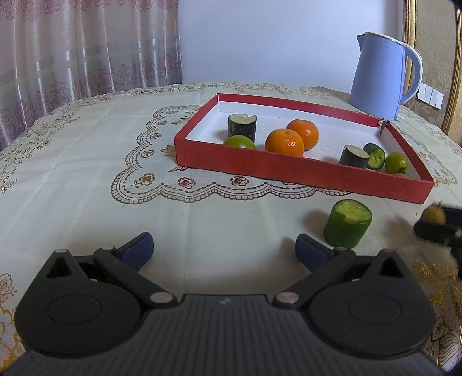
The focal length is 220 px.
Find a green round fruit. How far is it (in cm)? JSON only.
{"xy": [238, 140], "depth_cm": 21.6}
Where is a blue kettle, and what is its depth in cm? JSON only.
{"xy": [379, 76], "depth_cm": 39.6}
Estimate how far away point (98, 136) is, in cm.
30.3
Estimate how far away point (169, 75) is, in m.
1.16
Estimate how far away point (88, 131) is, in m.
0.32
